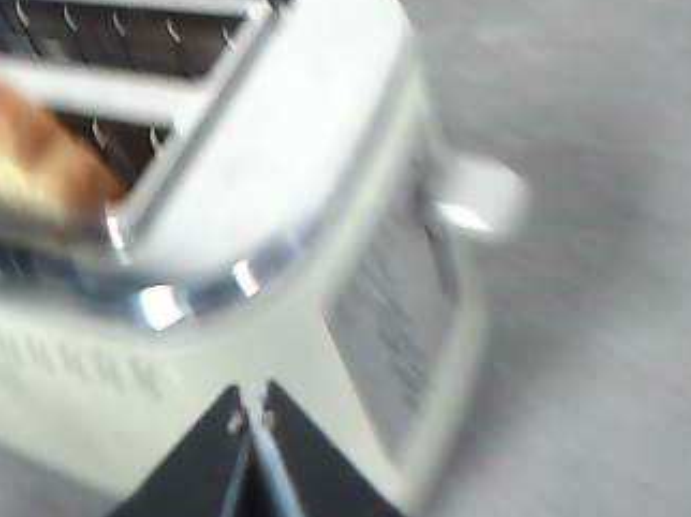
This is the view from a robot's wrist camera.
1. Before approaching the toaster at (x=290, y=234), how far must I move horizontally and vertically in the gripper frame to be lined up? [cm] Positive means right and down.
[1.0, 2.7]
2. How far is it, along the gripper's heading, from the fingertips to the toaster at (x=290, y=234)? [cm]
14.2
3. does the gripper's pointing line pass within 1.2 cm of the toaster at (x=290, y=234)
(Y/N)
N
